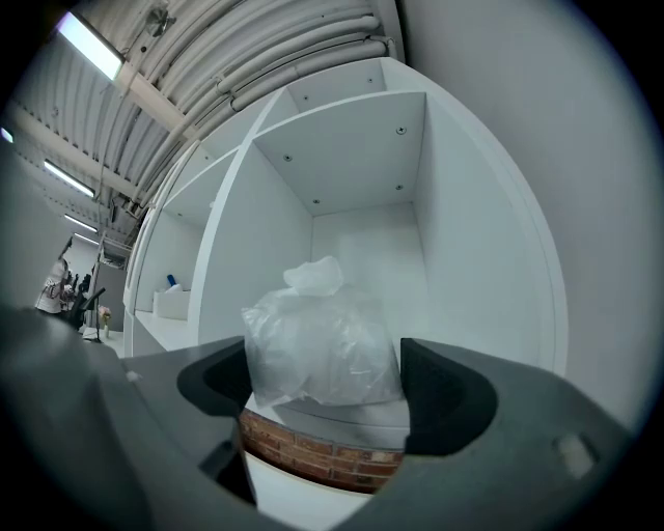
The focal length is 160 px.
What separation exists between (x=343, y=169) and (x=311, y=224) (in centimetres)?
17.1

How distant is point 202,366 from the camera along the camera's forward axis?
0.132ft

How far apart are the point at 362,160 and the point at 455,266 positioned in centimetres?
21.5

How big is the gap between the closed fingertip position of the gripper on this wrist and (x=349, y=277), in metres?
0.23

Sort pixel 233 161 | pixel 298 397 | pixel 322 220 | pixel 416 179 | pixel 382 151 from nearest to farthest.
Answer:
pixel 298 397
pixel 233 161
pixel 382 151
pixel 416 179
pixel 322 220

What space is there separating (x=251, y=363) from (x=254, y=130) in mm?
326

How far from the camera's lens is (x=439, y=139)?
0.449ft

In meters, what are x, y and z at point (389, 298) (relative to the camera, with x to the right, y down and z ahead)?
(0.119, 0.070, 0.298)

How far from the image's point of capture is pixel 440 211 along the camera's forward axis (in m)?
0.19

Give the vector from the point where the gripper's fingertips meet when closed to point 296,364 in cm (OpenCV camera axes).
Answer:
(-0.8, -0.6, -4.3)

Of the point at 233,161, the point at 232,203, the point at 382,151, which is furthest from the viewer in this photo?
the point at 382,151

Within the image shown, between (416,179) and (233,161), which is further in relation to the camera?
(416,179)

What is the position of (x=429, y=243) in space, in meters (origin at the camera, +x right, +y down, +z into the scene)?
(0.178, -0.036, 0.254)

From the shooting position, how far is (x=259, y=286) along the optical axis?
0.20 metres

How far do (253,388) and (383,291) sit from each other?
282 millimetres

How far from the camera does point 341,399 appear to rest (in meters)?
0.06

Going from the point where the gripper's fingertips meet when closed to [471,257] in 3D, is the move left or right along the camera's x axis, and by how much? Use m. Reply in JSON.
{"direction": "right", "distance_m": 0.147}

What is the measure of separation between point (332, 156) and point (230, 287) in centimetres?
24.5

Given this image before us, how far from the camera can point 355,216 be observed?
368 mm

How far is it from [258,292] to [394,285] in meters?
0.25

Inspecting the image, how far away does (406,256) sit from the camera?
0.31m

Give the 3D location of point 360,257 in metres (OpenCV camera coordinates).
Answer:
(0.067, -0.012, 0.339)

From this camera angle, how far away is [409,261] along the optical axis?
303mm

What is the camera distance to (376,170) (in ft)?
0.83

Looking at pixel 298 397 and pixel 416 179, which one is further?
pixel 416 179

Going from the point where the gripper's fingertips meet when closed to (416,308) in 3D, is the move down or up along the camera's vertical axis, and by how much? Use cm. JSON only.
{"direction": "down", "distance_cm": 3.6}

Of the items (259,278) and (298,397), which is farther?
(259,278)
